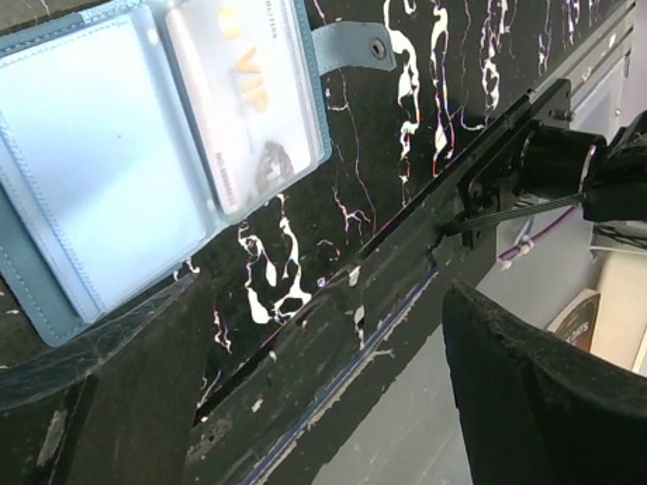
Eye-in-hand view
dist pixel (54, 191) to pixel (40, 308) (cm) = 4.3
pixel (54, 191) depth value (cm) = 18.1
pixel (97, 221)-pixel (609, 69) closer to camera = pixel (97, 221)
pixel (40, 308) vs pixel (125, 446) farther = pixel (40, 308)
spatial distance pixel (609, 69) to pixel (355, 328) (cm) = 46.9
viewer distance to pixel (355, 328) (cm) = 36.0
sensor-to-pixel (521, 211) distance (cm) = 40.8
